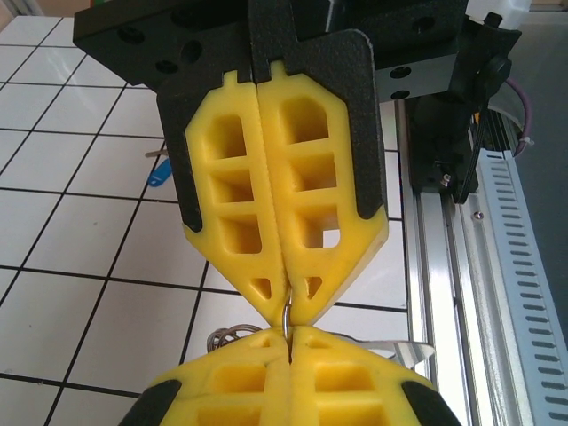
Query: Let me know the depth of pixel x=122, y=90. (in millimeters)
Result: 525mm
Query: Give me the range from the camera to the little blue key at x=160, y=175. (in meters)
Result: 0.429m
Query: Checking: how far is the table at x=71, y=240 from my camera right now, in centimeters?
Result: 38.5cm
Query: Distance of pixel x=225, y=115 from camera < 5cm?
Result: No
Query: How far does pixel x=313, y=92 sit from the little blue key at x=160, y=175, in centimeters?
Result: 38.5cm
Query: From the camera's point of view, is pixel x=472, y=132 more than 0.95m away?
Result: No
